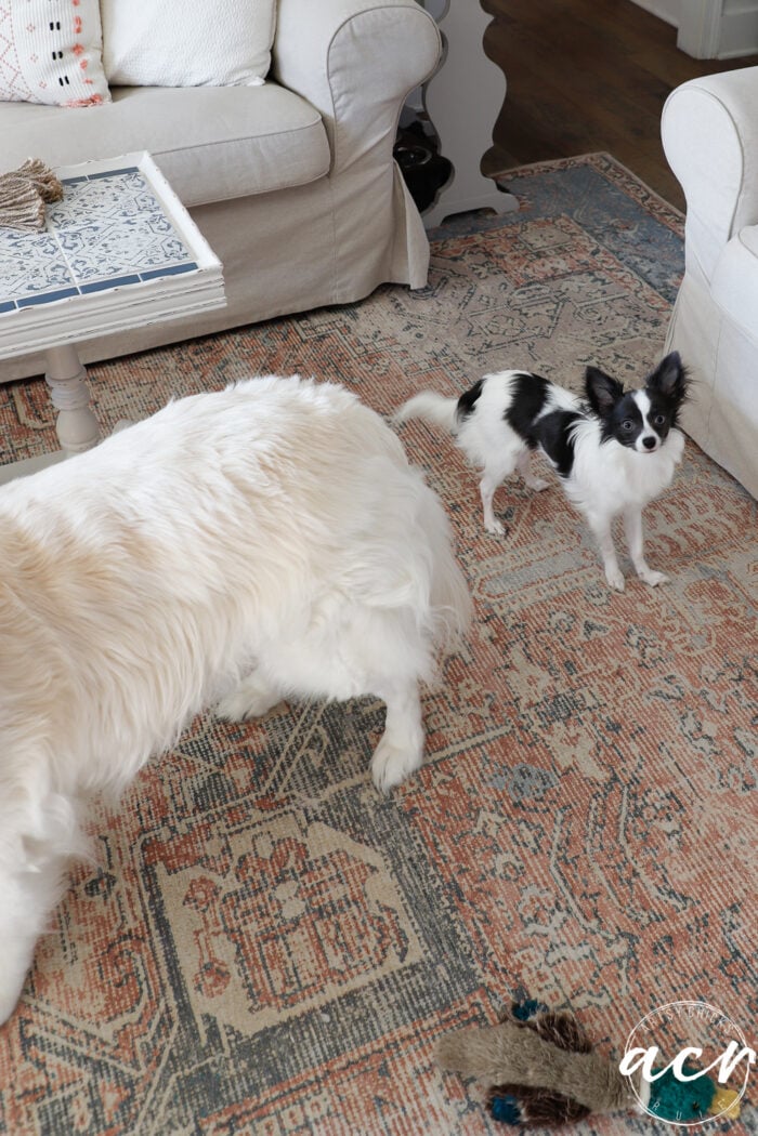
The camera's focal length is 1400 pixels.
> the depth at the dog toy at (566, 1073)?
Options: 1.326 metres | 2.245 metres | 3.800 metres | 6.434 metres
1.326 metres
